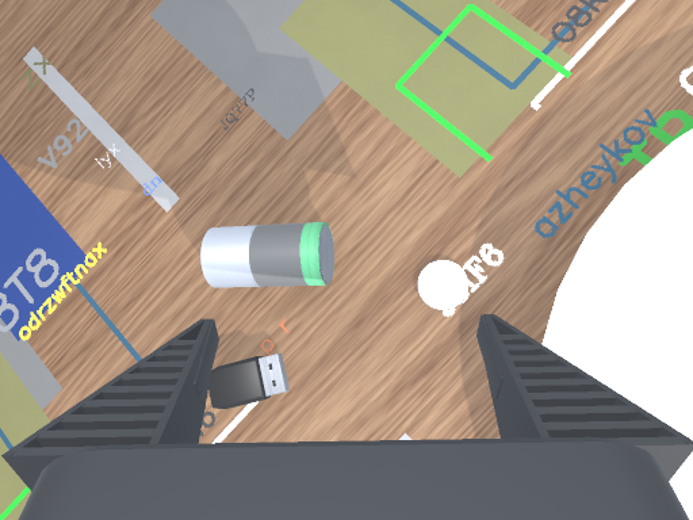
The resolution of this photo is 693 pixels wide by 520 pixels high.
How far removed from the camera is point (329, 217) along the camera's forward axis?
0.707ft

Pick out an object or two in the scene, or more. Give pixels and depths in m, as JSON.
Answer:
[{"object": "plug", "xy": [247, 381], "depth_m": 0.204}, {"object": "battery", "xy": [268, 255], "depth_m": 0.192}, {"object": "coin", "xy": [443, 285], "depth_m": 0.199}]

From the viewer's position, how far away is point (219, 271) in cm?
19.8

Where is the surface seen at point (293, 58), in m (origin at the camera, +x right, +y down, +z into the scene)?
(-0.025, -0.095, 0.231)

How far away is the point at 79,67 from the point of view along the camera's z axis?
258mm

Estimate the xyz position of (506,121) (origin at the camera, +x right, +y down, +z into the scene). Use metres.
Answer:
(0.067, -0.058, 0.204)

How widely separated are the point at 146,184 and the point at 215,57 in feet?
0.233

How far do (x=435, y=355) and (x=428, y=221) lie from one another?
5.5 cm

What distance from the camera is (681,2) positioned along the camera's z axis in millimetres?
196

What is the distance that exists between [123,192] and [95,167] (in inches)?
0.89

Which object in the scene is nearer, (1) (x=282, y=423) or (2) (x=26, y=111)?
(1) (x=282, y=423)

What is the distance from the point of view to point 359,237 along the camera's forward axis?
211 millimetres

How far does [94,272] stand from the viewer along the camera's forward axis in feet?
0.782

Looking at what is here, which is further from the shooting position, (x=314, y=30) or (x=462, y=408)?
(x=314, y=30)

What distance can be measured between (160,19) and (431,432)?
23.8cm

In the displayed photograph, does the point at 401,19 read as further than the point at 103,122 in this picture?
No

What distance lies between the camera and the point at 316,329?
8.26 inches

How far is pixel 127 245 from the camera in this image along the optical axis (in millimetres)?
236
